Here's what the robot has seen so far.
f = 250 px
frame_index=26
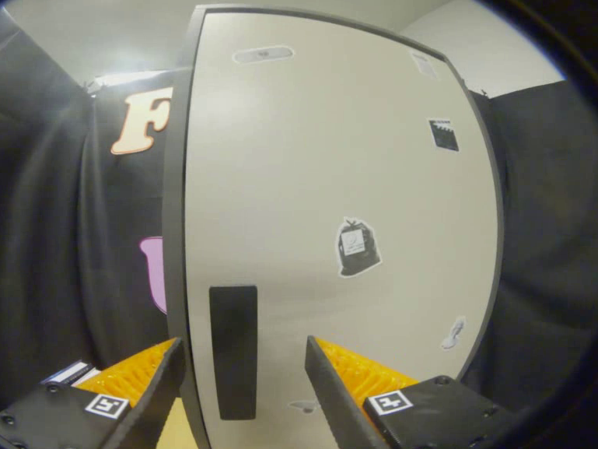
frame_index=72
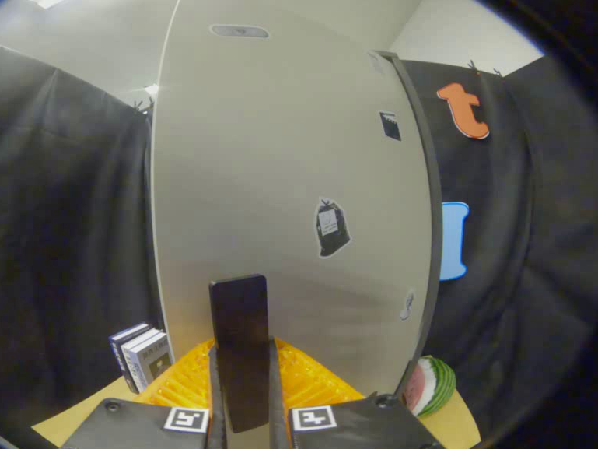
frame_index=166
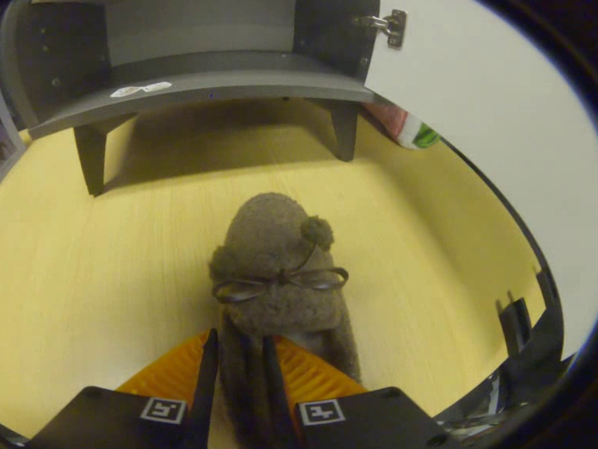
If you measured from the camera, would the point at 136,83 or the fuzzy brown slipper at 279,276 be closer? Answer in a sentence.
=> In this photo, of the point at 136,83 and the fuzzy brown slipper at 279,276, the one closer to the camera is the fuzzy brown slipper at 279,276.
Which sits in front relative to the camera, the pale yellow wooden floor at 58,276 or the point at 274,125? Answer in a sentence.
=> From the camera's viewpoint, the closer of the pale yellow wooden floor at 58,276 and the point at 274,125 is the pale yellow wooden floor at 58,276.
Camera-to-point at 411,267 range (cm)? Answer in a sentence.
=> Measured from the camera, the point at 411,267 is 25.8cm away.
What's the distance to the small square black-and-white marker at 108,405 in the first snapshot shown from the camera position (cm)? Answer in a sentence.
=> The small square black-and-white marker at 108,405 in the first snapshot shown has a depth from the camera of 4.4cm.
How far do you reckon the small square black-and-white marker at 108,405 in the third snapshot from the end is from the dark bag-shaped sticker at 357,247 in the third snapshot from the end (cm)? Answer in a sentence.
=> The 3D distance between the small square black-and-white marker at 108,405 in the third snapshot from the end and the dark bag-shaped sticker at 357,247 in the third snapshot from the end comes to 19.6cm.
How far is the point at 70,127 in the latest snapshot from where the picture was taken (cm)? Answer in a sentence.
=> In camera coordinates, the point at 70,127 in the latest snapshot has a depth of 13.4cm.
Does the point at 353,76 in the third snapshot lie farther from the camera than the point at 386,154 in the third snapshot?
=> nope
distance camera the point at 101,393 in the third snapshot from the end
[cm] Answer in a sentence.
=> Seen from the camera, the point at 101,393 in the third snapshot from the end lies at a depth of 5.4cm.
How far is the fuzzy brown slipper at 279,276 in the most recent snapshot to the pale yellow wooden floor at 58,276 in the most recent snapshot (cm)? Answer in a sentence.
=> A string stretched from the fuzzy brown slipper at 279,276 in the most recent snapshot to the pale yellow wooden floor at 58,276 in the most recent snapshot would measure 21.8cm.
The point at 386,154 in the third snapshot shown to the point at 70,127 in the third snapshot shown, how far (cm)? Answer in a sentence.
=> The distance of the point at 386,154 in the third snapshot shown from the point at 70,127 in the third snapshot shown is about 42.5cm.
